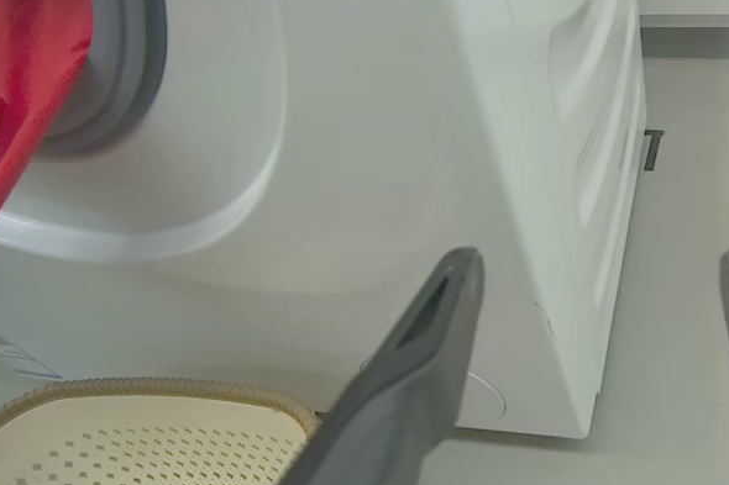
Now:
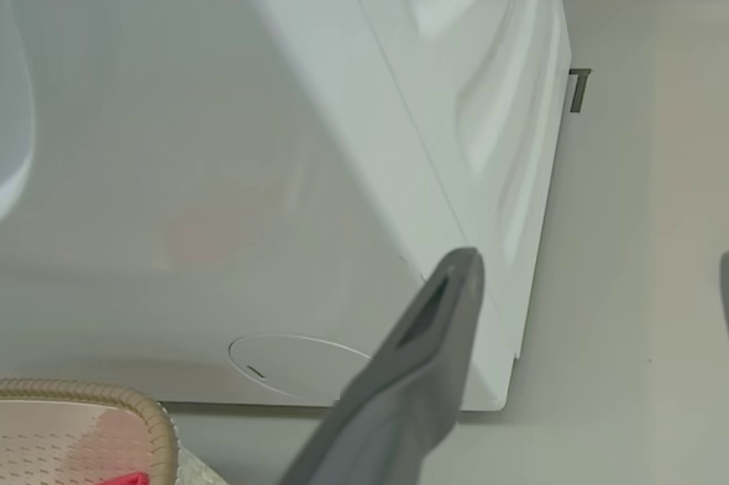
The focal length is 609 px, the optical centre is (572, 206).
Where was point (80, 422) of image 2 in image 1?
[231, 419]
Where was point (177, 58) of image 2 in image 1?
[402, 136]
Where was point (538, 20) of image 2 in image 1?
[626, 88]
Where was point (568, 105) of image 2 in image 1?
[644, 163]
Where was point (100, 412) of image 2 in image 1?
[252, 412]
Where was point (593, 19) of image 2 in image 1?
[669, 84]
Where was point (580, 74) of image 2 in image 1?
[653, 135]
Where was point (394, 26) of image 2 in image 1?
[544, 109]
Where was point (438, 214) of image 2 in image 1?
[559, 261]
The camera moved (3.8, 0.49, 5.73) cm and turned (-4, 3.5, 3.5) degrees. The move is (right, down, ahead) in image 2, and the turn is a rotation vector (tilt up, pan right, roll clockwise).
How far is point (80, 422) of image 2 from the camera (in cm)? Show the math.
Same point in image 1: (231, 419)
Lens distortion: too large to triangulate
Depth by eye: about 33.9 cm
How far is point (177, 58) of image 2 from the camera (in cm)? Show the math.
Same point in image 1: (402, 136)
Lens distortion: small
Without the rotation = (402, 136) rotated by (4, -3.5, -3.5) degrees = (354, 103)
Shift in x = 354 - 177 = 177 px
Pixels from centre = 354 - 572 = -218 px
Depth = (focal length * move right - pixels from centre * move ahead) / shift = (609 * 3.8 - (-218) * 5.73) / 177 = (2314.2 - (-1249.14)) / 177 = 3563.34 / 177 = 20.1 cm
